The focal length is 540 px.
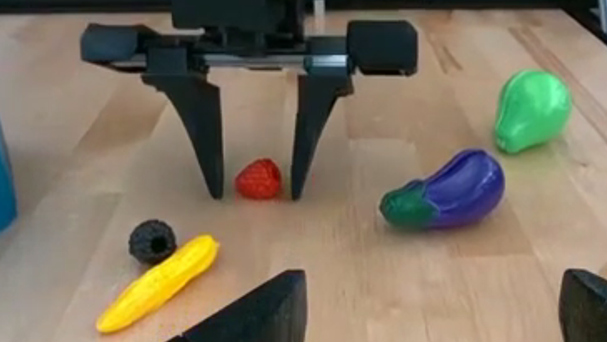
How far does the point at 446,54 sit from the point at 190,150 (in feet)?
0.89

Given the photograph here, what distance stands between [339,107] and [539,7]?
36.0 cm

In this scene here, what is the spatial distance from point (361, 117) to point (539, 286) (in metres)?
0.20

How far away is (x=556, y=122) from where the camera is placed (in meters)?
0.34

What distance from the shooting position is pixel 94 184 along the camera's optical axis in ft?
1.16

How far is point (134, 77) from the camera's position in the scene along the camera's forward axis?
1.614 feet

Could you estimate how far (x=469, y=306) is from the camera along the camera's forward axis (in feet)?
0.81

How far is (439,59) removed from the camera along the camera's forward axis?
503 mm

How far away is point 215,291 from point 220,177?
3.20 inches

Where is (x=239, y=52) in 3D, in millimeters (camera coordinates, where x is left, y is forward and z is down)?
(33, 307, -64)

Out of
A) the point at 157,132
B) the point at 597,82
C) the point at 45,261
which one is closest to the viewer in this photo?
the point at 45,261

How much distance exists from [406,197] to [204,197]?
125 mm

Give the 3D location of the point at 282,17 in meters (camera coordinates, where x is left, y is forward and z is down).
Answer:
(0.009, 0.277, -0.076)

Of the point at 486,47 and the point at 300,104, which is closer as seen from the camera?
the point at 300,104

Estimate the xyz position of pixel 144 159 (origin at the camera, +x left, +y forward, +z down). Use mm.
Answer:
(104, 376, -7)

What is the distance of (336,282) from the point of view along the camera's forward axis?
0.871 ft

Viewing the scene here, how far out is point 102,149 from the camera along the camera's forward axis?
390 millimetres

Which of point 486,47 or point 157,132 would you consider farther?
point 486,47

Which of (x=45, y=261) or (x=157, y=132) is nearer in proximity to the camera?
(x=45, y=261)

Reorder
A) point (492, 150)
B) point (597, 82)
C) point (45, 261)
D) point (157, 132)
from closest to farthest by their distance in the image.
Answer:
point (45, 261), point (492, 150), point (157, 132), point (597, 82)

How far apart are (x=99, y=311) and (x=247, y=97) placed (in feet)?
0.75

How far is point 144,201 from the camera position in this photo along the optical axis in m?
0.34

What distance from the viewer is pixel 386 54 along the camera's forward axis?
29.4 cm
